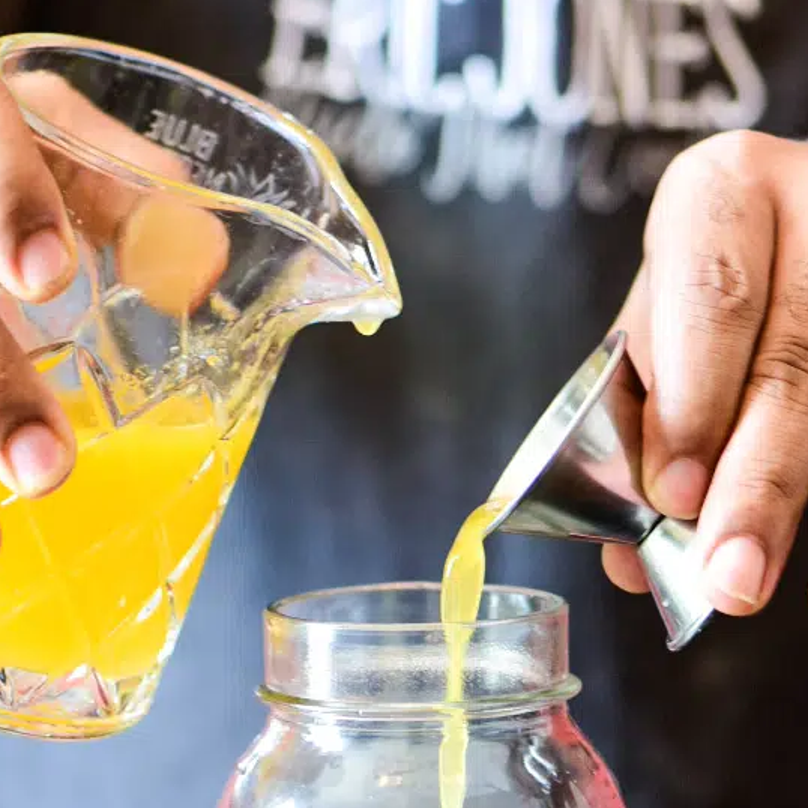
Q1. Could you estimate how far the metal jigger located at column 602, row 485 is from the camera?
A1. roughly 32.5 in

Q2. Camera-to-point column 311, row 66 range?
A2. roughly 48.1 in

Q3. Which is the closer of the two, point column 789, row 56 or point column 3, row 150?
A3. point column 3, row 150

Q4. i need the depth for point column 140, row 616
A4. roughly 34.4 in

